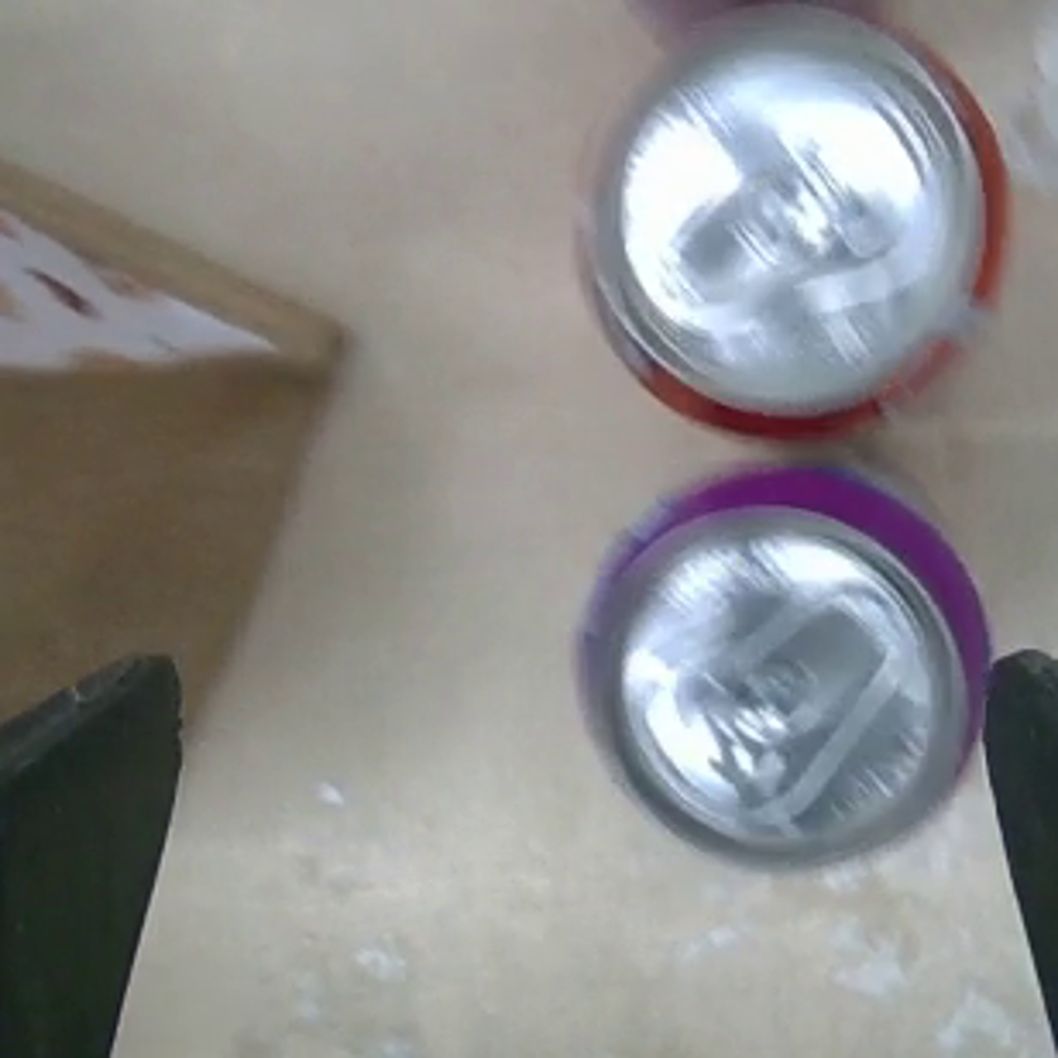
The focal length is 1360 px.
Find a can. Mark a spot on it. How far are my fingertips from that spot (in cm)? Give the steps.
Where the fingertips would meet: at (582, 683), depth ≈ 15.0 cm
Can: at (788, 633), depth ≈ 19.7 cm
Forward = object depth − fingertip depth = 19.7 − 15.0 = 4.7 cm
Right of the fingertips ≈ 3.0 cm
Down from the fingertips ≈ -0.2 cm
Straight-line distance = √(forward² + right² + down²) = √(4.7² + 3.0² + (-0.2)²) = 5.6 cm
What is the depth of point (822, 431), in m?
0.204
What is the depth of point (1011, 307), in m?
0.293
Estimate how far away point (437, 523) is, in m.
0.326
